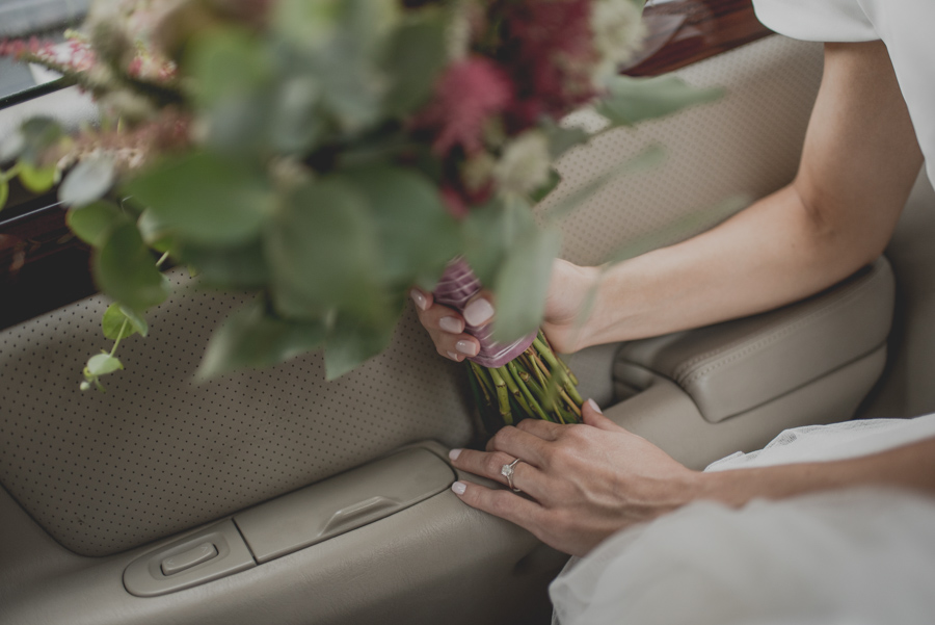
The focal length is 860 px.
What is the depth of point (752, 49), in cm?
81.0
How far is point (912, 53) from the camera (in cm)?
61.6
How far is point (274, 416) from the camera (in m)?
0.708
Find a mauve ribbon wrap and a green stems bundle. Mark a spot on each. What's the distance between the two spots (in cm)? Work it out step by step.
Mauve ribbon wrap: at (458, 298), depth: about 58.7 cm
Green stems bundle: at (527, 388), depth: about 68.0 cm
Difference across the image: about 8.7 cm
Depth difference = 68.0 - 58.7 = 9.3 cm
Straight-line distance = sqrt(difference across the image^2 + depth difference^2) = sqrt(8.7^2 + 9.3^2) = 12.7 cm
